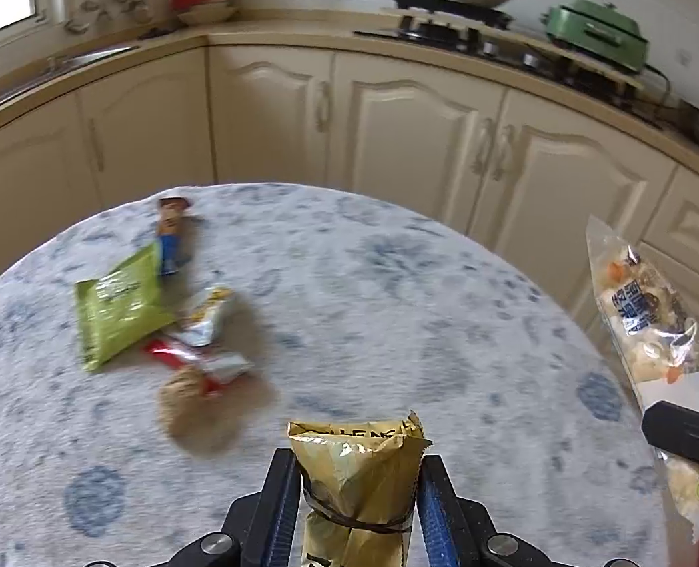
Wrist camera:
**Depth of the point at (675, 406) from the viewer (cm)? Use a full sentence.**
The range from the camera to the point at (675, 406) is 13.1 centimeters.

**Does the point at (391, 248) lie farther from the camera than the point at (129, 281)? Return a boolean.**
True

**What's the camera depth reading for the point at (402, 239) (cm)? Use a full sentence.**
In this image, the depth of the point at (402, 239) is roughly 35.2 centimeters.

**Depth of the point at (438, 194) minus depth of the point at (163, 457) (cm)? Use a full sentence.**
With the point at (163, 457) set to zero depth, the point at (438, 194) sits at 80.8 centimeters.

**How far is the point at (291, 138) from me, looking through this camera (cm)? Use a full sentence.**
The scene depth at the point at (291, 138) is 108.2 centimeters.

